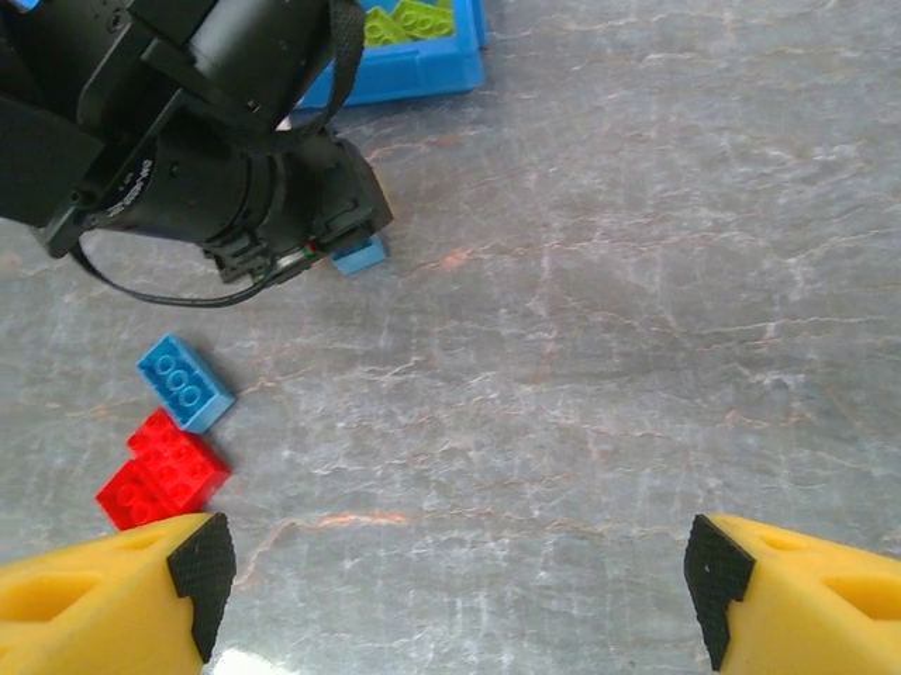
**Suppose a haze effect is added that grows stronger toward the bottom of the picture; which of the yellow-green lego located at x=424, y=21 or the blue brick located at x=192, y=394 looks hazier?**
The blue brick

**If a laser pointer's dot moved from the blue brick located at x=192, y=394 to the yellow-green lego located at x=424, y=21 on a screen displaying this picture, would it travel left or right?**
Right

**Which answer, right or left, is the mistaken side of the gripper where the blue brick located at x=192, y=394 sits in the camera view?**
Right

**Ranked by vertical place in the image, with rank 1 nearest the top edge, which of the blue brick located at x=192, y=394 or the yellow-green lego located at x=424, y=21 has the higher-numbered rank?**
The blue brick

